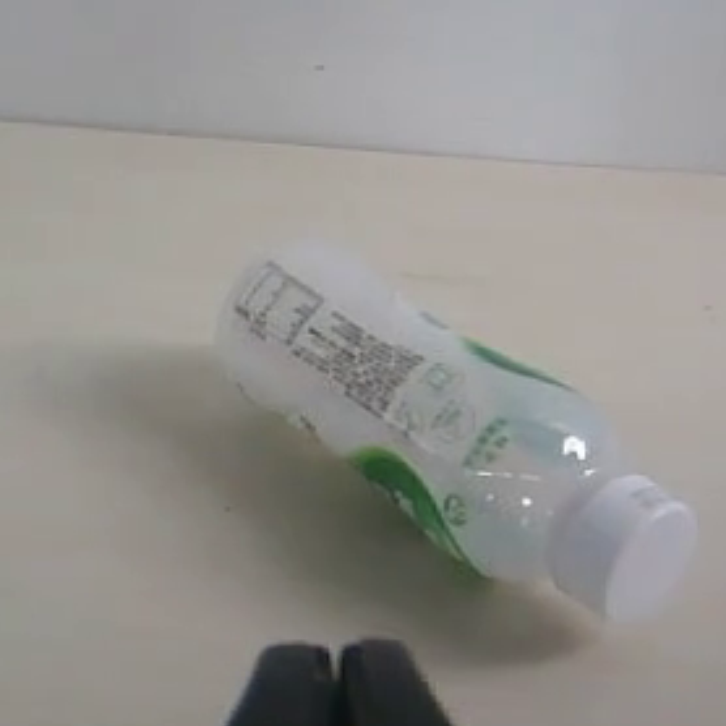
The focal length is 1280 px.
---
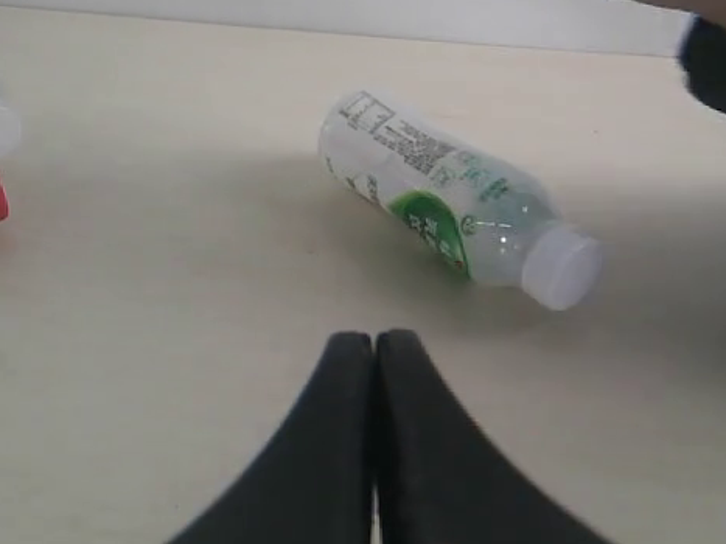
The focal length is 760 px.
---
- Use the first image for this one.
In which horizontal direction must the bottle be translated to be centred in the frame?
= left
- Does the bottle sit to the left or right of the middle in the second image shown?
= right
